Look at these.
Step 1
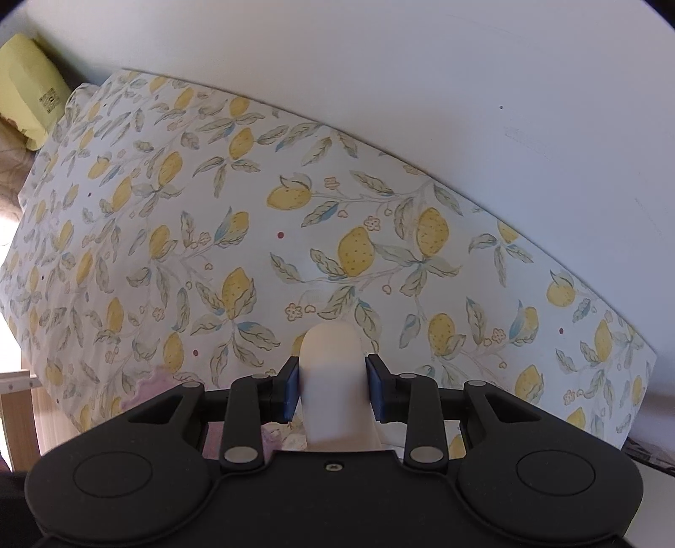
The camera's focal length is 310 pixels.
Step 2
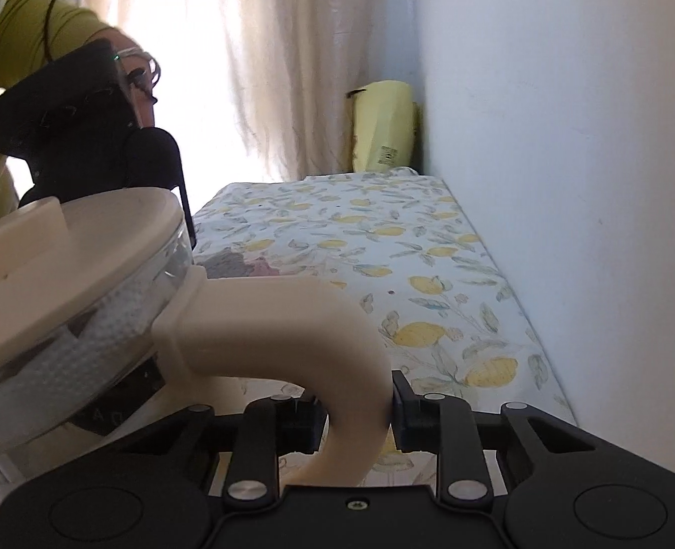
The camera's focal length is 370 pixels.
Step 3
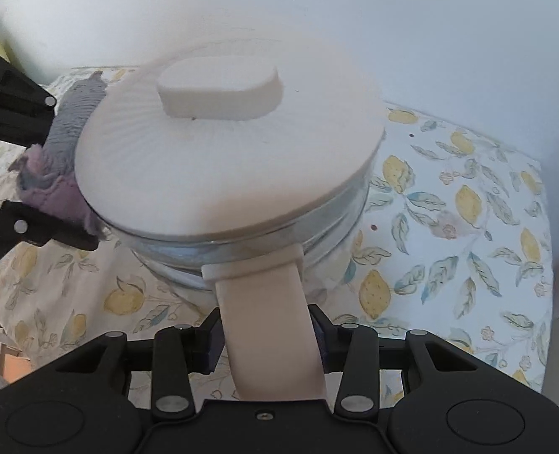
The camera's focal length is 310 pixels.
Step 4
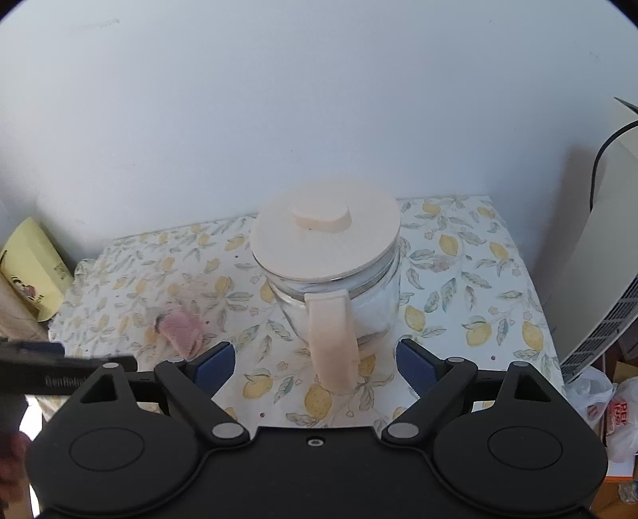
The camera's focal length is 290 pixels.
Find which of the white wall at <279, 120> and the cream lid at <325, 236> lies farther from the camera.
The white wall.
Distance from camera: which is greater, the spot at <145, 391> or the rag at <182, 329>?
The rag at <182, 329>.
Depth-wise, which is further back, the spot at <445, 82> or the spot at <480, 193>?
The spot at <480, 193>.
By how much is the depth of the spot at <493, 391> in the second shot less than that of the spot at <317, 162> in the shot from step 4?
25.5 cm.
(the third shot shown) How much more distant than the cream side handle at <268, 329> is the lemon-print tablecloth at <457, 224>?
16.4 cm.
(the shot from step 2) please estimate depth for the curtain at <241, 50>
105.0 cm.
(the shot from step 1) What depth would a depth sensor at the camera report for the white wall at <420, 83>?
18.6 cm.
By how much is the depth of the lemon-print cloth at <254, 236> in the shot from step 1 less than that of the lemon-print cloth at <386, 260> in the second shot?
14.0 cm.
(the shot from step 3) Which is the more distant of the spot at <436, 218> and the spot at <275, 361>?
The spot at <436, 218>.
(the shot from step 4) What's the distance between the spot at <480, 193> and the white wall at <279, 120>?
40.3 cm.
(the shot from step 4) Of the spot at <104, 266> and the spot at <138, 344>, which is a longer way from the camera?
The spot at <104, 266>.
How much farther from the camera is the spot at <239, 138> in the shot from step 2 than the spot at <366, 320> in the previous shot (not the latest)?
95.1 cm.
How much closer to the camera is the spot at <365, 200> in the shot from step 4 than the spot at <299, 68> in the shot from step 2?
81.8 cm.
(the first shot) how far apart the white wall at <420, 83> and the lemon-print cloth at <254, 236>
20.1 cm.
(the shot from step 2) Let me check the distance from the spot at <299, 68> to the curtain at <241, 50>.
20.6 cm.
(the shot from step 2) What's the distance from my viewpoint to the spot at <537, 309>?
29.2 cm.
